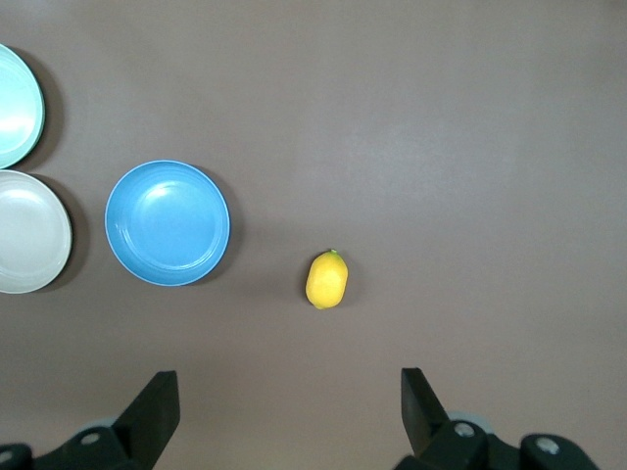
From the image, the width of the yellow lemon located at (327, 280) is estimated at 0.060 meters.
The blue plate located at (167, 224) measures 0.204 meters across.
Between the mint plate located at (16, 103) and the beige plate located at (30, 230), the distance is 0.204 meters.
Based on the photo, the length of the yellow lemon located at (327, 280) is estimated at 0.090 meters.
